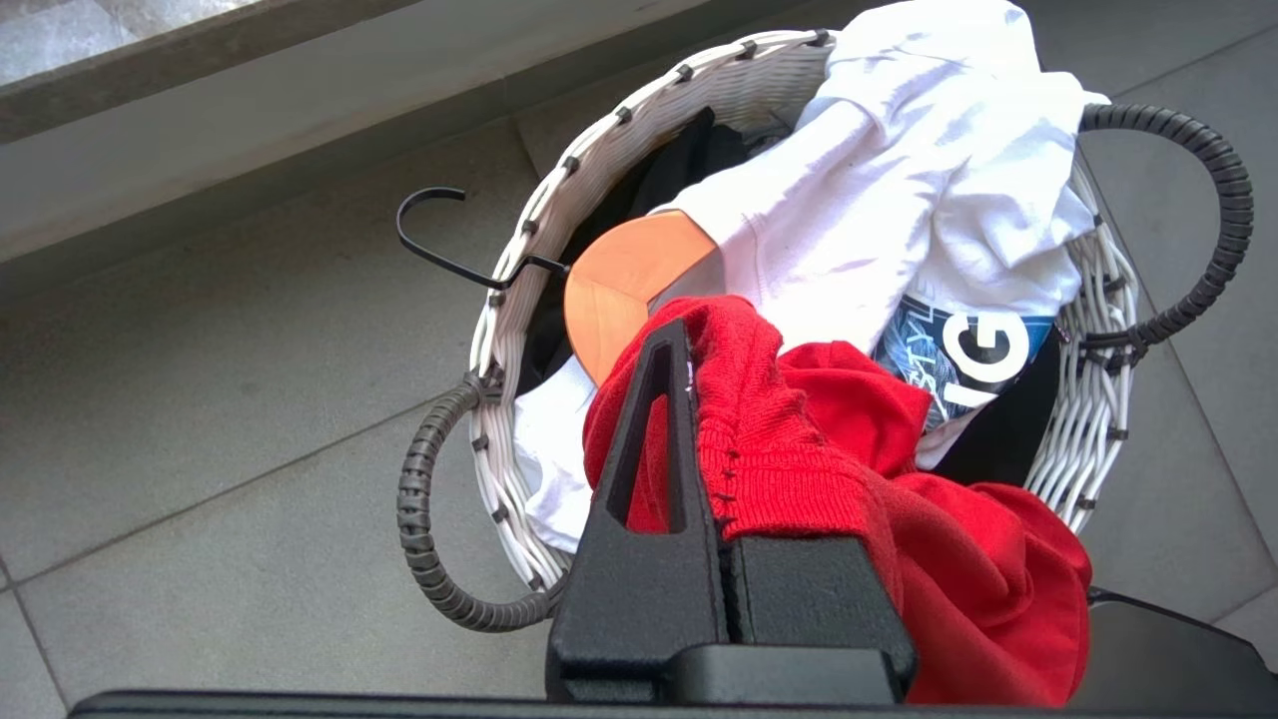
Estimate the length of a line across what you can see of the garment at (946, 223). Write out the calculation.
Physical size: about 18.2 cm
Edges: (817, 93), (1049, 327)
Size in the image = sqrt((1049 - 817)^2 + (327 - 93)^2) = 330 px
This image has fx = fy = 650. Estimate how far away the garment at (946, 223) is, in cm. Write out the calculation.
Distance = focal length * physical size / size in the image = 650 * 18.2 / 330 = 35.8 cm
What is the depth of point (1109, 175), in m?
0.756
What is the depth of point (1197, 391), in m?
0.747
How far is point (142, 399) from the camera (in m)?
0.615
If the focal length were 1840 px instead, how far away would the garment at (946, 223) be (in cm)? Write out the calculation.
Distance = focal length * physical size / size in the image = 1840 * 18.2 / 330 = 101.5 cm
